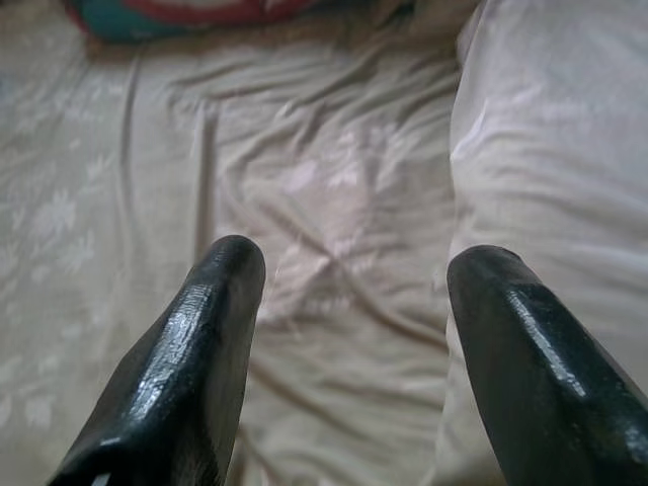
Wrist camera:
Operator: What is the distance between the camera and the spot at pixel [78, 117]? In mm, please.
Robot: about 767 millimetres
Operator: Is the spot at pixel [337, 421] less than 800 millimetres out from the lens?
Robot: yes
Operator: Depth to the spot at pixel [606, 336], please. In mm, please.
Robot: about 248 millimetres
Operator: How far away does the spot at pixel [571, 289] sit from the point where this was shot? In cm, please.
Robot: about 27.4 centimetres
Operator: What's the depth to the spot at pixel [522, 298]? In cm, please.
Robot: about 7.3 centimetres
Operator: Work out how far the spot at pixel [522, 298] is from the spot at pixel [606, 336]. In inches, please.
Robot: about 9.0 inches
